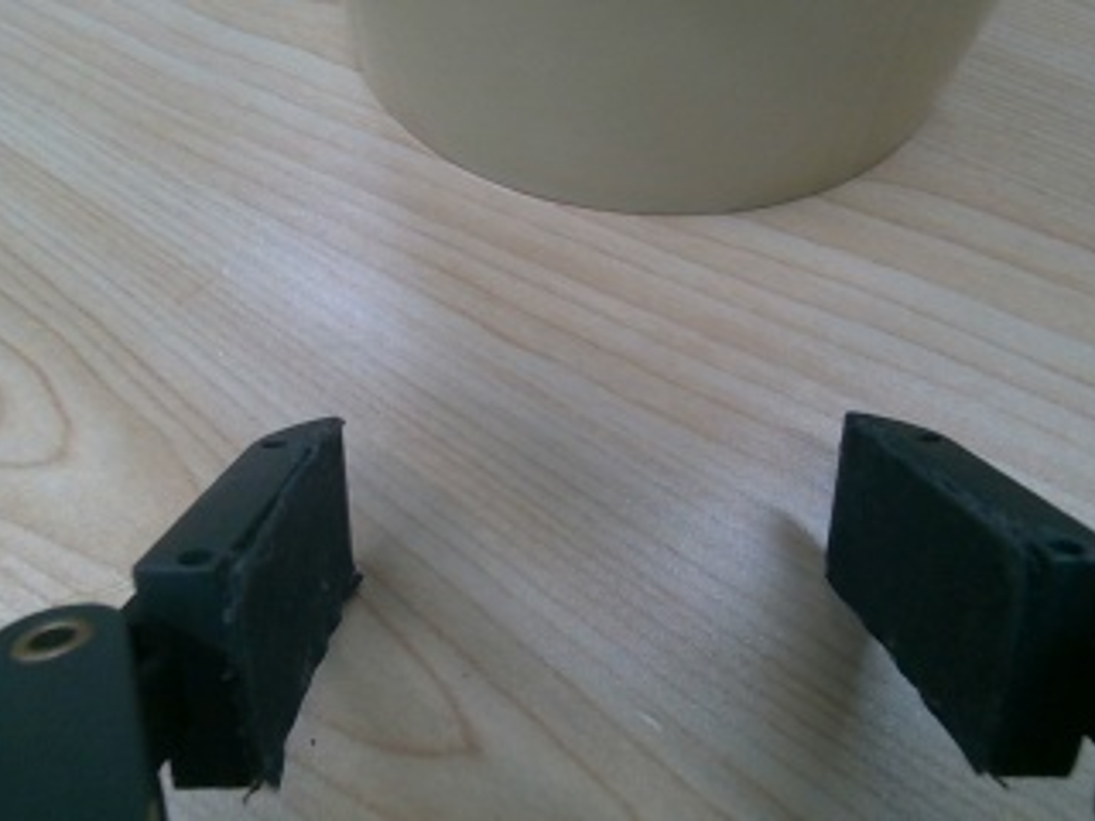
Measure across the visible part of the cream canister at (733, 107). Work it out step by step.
True size ≈ 10.6 cm
Opposite edges: (384, 107), (932, 107)
Apparent size = 932 − 384 = 548 px
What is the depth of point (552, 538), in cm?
10.8
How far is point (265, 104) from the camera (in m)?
0.15
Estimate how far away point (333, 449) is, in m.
0.09
